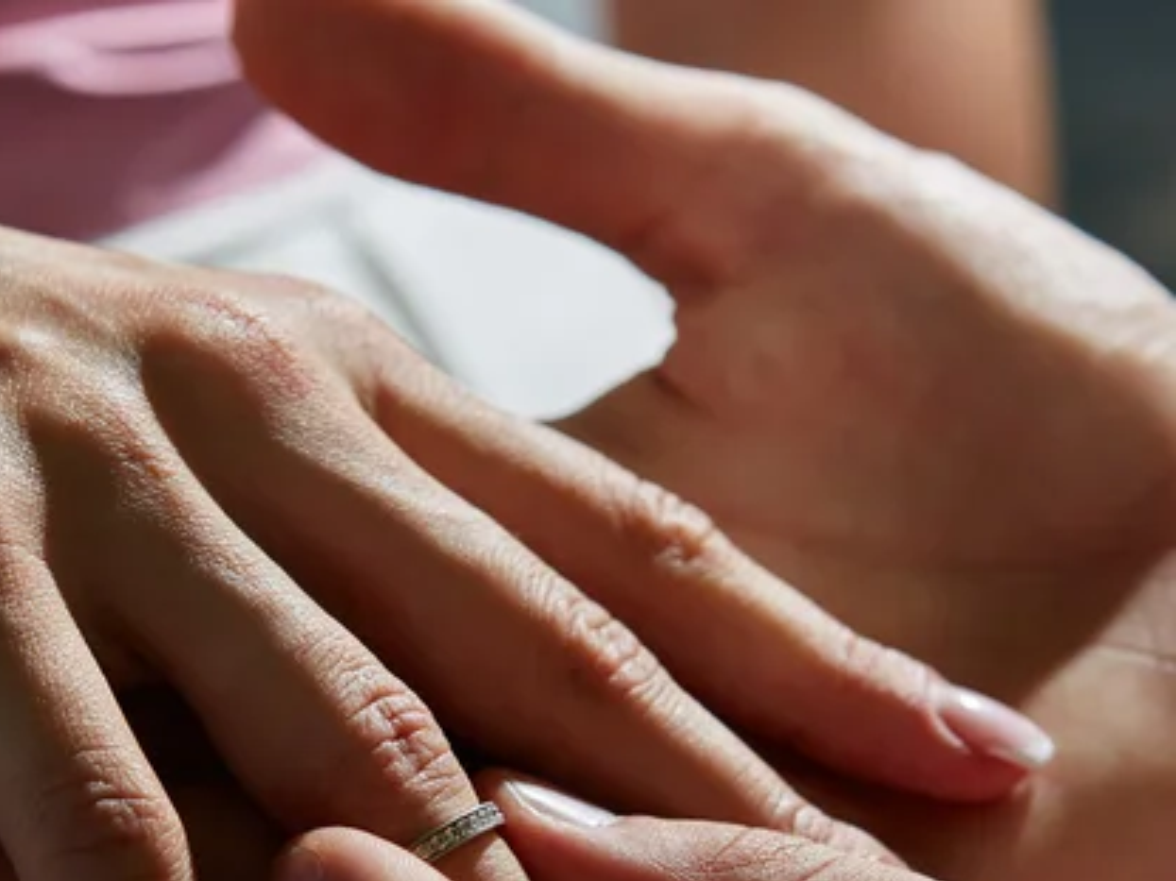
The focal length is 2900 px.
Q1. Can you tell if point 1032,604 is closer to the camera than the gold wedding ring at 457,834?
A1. no

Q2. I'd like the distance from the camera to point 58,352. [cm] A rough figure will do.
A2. ~38 centimeters

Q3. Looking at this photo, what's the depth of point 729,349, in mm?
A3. ~451 millimeters

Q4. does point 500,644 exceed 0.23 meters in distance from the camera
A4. yes

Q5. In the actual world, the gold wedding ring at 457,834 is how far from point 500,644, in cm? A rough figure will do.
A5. ~3 centimeters

